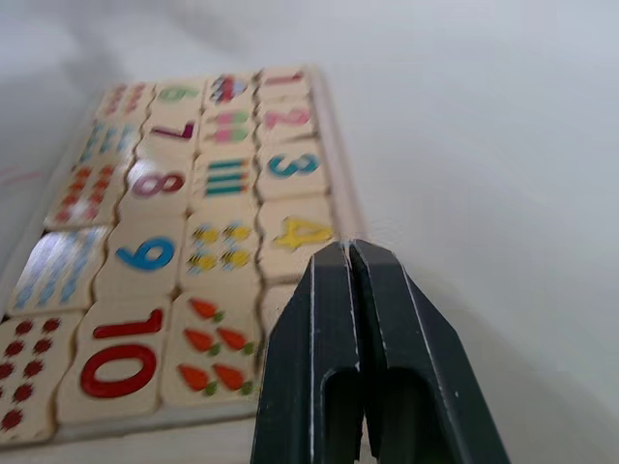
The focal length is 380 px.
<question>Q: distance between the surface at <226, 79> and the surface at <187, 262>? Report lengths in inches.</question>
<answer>5.0</answer>
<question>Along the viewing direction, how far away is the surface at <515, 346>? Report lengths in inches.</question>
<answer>4.4</answer>
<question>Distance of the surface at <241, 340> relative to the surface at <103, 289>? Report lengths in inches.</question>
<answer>2.1</answer>
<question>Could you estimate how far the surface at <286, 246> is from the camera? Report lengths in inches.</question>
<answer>5.3</answer>
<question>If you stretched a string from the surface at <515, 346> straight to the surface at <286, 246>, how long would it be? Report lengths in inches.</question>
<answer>3.1</answer>
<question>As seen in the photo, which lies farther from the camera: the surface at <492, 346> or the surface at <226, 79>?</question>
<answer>surface at <226, 79></answer>
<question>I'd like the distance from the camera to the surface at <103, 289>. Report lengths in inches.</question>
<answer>5.0</answer>
